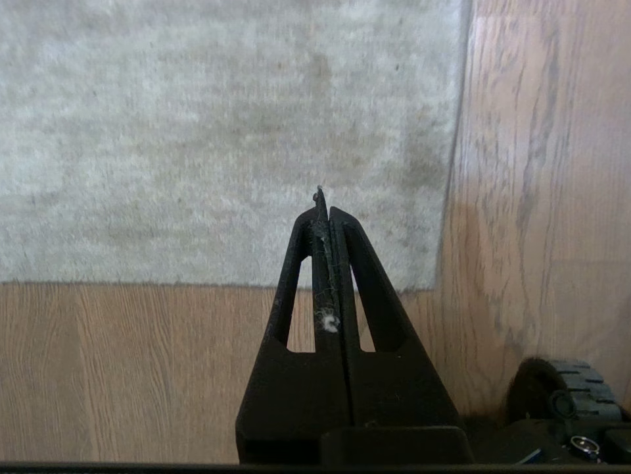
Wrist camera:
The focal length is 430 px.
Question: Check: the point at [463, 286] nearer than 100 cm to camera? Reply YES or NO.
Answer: YES

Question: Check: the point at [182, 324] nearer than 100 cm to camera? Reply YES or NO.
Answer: YES

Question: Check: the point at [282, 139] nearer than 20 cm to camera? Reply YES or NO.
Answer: NO

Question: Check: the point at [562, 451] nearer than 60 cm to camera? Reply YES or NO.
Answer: YES

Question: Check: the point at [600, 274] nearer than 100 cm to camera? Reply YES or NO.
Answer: YES

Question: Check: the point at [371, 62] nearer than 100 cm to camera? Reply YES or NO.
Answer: YES

